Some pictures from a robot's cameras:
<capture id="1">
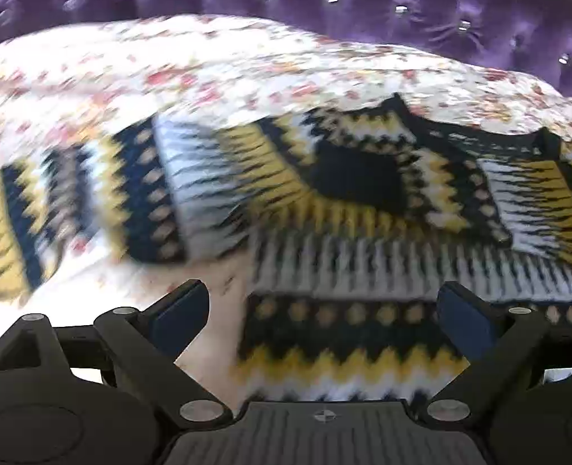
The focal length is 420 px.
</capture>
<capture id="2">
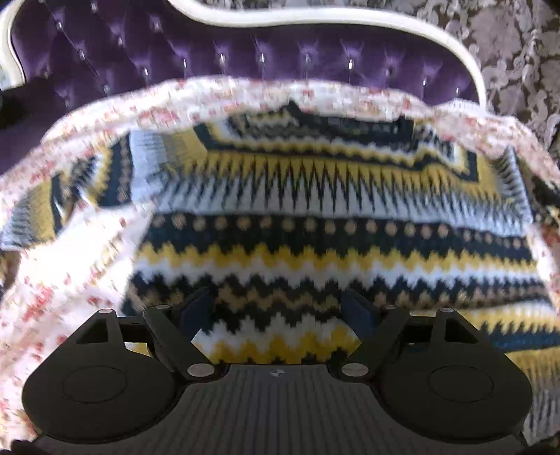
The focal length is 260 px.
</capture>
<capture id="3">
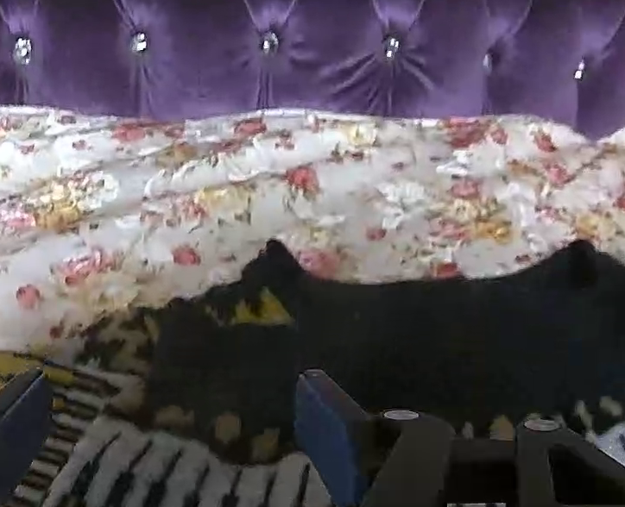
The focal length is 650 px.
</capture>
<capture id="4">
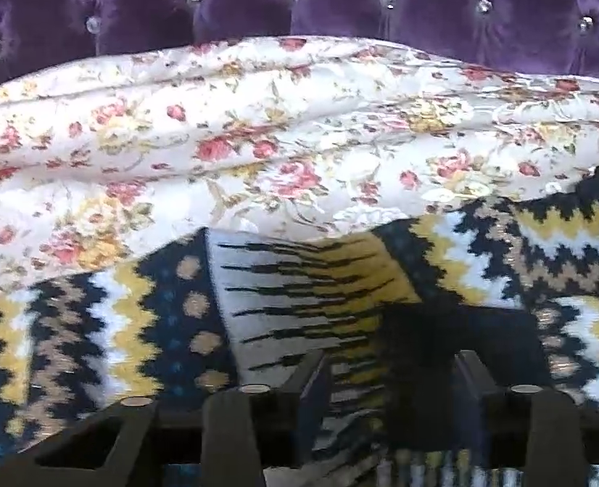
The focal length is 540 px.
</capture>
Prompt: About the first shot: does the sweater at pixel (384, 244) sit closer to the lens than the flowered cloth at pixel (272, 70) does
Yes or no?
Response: Yes.

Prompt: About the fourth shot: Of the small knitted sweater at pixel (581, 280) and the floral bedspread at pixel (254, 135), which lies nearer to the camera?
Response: small knitted sweater

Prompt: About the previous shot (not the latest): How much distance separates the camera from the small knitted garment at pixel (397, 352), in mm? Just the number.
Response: 250

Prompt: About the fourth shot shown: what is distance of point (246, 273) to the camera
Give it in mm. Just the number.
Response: 226

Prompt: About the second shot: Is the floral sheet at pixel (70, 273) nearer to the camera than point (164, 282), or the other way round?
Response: point (164, 282)

